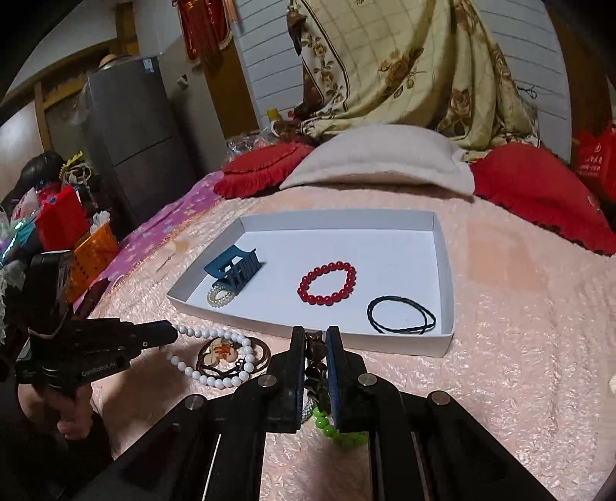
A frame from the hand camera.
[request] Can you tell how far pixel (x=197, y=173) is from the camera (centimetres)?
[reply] roughly 163 centimetres
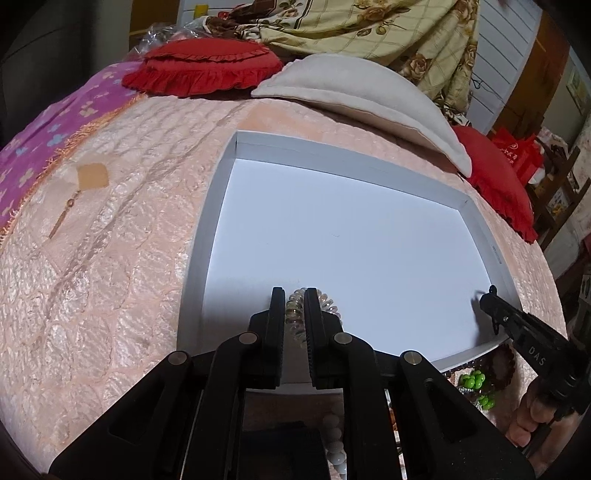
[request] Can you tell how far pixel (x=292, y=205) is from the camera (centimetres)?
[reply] roughly 20 centimetres
